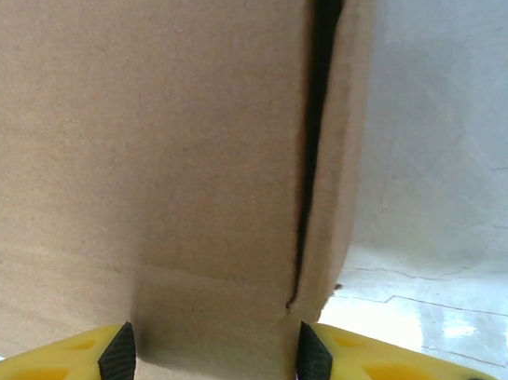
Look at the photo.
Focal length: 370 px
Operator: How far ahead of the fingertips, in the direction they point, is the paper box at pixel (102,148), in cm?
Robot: 1.1
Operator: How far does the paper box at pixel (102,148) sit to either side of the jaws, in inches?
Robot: left by 1.0
